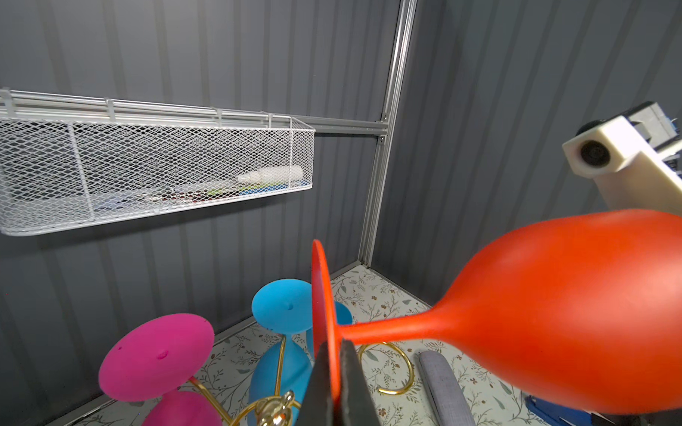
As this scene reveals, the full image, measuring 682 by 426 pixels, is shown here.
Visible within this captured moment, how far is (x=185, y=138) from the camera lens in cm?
32.7

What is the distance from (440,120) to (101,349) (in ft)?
2.89

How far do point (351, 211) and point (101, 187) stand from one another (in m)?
0.65

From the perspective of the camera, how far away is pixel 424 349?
617mm

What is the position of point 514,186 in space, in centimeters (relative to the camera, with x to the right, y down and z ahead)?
(41.4, -5.9, 61.1)

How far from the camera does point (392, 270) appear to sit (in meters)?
0.91

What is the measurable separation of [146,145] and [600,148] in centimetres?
43.8

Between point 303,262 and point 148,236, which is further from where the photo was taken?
point 303,262

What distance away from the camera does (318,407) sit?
64mm

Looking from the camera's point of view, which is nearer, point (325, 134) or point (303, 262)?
point (325, 134)

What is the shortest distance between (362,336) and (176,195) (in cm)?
35.7

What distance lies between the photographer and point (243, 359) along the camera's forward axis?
1.759ft

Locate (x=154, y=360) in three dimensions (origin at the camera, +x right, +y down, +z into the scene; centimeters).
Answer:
(-14.7, 10.8, 19.4)

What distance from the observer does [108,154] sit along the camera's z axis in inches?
10.44

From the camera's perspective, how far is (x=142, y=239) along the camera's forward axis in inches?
16.79

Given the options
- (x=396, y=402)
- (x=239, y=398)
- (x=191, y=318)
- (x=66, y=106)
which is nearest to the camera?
(x=191, y=318)

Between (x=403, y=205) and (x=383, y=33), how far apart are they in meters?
0.47

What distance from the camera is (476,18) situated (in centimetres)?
60.2

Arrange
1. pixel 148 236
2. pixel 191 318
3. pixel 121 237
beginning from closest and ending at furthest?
pixel 191 318
pixel 121 237
pixel 148 236

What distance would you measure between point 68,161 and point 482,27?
0.79 metres

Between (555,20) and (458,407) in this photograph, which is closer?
(458,407)

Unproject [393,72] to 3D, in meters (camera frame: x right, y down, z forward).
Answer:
(0.153, -0.389, 0.747)

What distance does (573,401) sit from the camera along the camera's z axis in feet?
0.30
